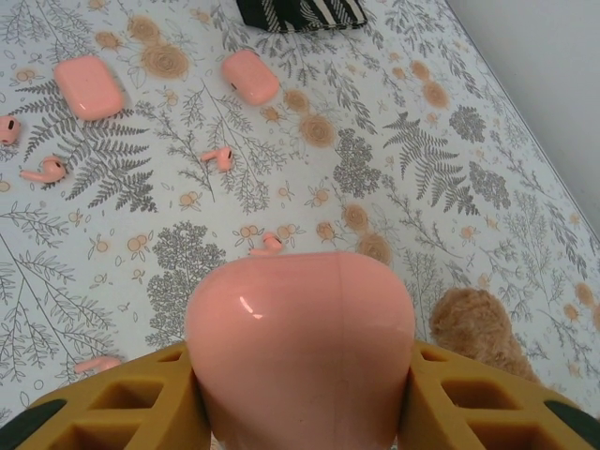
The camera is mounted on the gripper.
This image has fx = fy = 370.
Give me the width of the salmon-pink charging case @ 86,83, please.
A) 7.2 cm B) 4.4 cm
B) 4.4 cm

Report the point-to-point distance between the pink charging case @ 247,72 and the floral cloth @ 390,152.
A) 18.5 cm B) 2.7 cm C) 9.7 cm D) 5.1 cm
A) 18.5 cm

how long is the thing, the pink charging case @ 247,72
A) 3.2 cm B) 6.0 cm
B) 6.0 cm

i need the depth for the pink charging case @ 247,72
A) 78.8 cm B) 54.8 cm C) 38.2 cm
C) 38.2 cm

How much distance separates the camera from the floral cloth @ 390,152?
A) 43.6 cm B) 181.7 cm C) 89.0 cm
A) 43.6 cm

